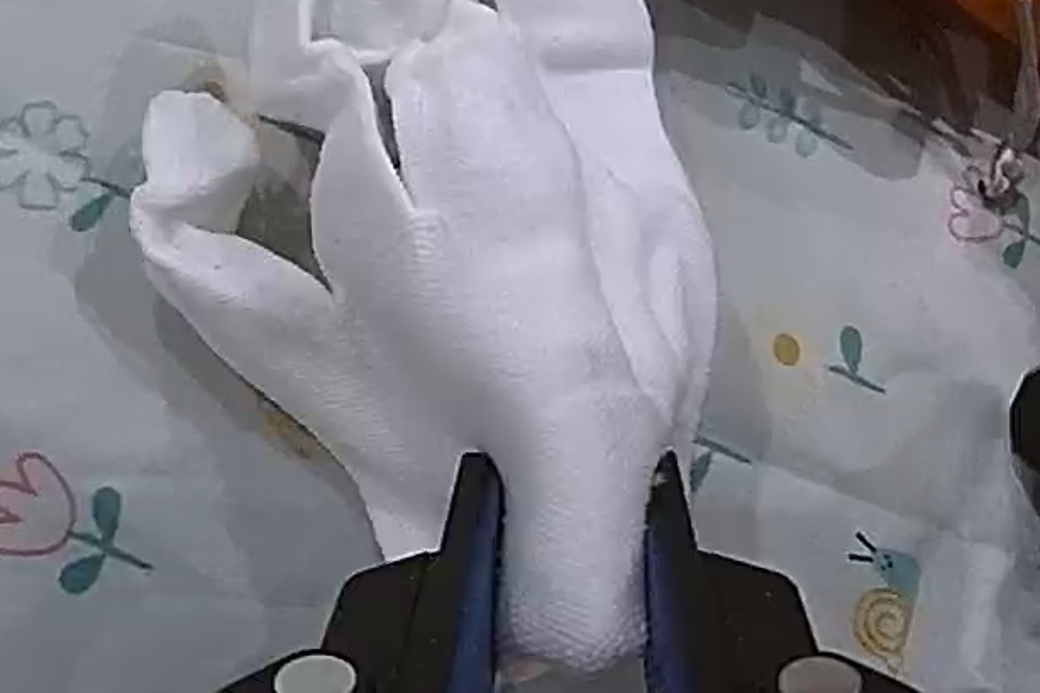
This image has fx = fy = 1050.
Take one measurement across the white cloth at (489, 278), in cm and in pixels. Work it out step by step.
True size ≈ 6.1 cm
Edge pixels: (311, 433), (661, 131)
Apparent size = √((661 − 311)² + (433 − 131)²) = 462 px
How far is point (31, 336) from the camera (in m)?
0.13
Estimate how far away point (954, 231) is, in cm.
17.9
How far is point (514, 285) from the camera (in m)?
0.11
